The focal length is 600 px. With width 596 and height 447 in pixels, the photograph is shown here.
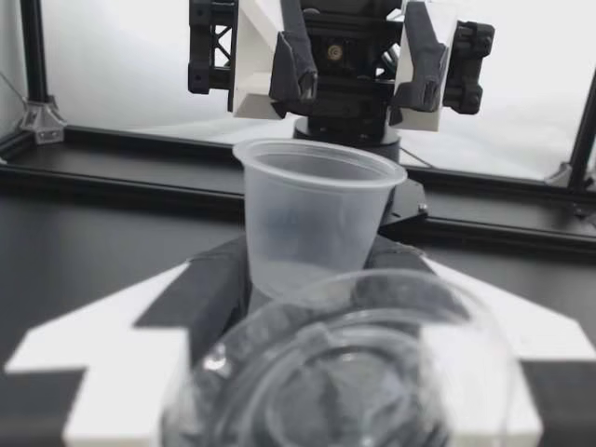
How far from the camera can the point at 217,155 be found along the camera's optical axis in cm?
81.9

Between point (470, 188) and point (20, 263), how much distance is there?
540 millimetres

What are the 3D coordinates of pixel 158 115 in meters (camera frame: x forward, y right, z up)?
(0.940, -0.250, 0.166)

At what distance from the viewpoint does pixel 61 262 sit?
0.531 meters

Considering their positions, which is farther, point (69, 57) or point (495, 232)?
point (69, 57)

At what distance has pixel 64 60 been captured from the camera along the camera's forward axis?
89.0cm

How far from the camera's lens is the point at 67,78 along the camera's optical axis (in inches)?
35.52

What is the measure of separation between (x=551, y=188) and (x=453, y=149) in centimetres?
18.0

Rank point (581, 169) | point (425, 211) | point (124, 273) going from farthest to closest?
point (581, 169) → point (425, 211) → point (124, 273)

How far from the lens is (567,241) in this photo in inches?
24.90

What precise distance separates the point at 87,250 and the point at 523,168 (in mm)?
631

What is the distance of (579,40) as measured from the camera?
79.9 centimetres

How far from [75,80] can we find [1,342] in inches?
23.02

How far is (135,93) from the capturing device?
0.922 meters

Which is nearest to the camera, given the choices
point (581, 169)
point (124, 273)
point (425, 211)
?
point (124, 273)

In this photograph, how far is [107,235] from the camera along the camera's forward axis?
58.4cm

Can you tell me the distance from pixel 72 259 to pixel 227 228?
0.155 metres

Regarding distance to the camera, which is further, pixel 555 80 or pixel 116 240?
pixel 555 80

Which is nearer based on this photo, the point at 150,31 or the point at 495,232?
the point at 495,232

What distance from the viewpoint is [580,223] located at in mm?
717

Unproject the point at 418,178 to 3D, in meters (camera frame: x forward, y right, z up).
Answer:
(0.796, 0.136, 0.056)

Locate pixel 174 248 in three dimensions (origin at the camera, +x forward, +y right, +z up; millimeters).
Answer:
(572, -137, -27)

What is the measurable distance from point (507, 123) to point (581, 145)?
12.5cm
